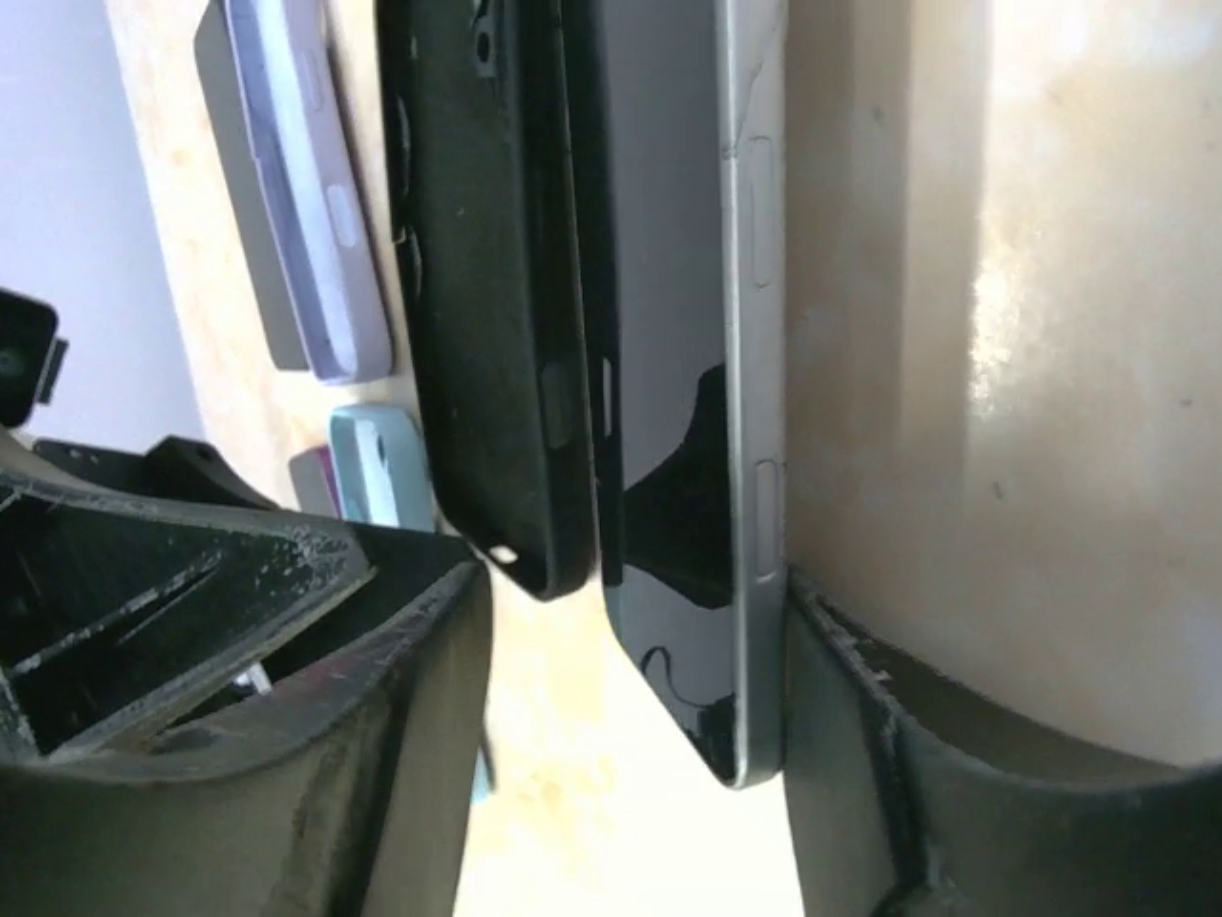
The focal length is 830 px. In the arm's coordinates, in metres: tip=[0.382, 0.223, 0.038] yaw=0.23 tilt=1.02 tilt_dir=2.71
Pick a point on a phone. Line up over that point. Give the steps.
Phone: at (690, 354)
Going straight down, the gripper lands at: (662, 567)
Offset right in the image ≈ 0.013 m
Offset up in the image ≈ 0.042 m
Image right, in the arm's axes = (cos(yaw), sin(yaw)) = (cos(0.23), sin(0.23)) = (0.974, 0.228)
Image up, in the arm's axes = (-sin(yaw), cos(yaw)) = (-0.228, 0.974)
Move = offset right * image right + offset up * image up = 0.013 * (0.974, 0.228) + 0.042 * (-0.228, 0.974) = (0.003, 0.044) m
Goal = tip + move = (0.382, 0.223) + (0.003, 0.044) = (0.385, 0.267) m
Distance to move = sqrt(0.003^2 + 0.044^2) = 0.044 m
Already lined up (within 0.02 m)? 0.044 >= 0.02, so no
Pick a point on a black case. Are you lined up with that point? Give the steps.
Black case: at (476, 94)
Going straight down, the gripper lands at: (662, 567)
Offset right in the image ≈ -0.074 m
Offset up in the image ≈ 0.087 m
Image right, in the arm's axes = (cos(yaw), sin(yaw)) = (cos(0.23), sin(0.23)) = (0.974, 0.228)
Image up, in the arm's axes = (-sin(yaw), cos(yaw)) = (-0.228, 0.974)
Move = offset right * image right + offset up * image up = -0.074 * (0.974, 0.228) + 0.087 * (-0.228, 0.974) = (-0.092, 0.068) m
Goal = tip + move = (0.382, 0.223) + (-0.092, 0.068) = (0.290, 0.291) m
Distance to move = sqrt((-0.092)^2 + 0.068^2) = 0.114 m
Lined up (within 0.02 m)? 0.114 >= 0.02, so no
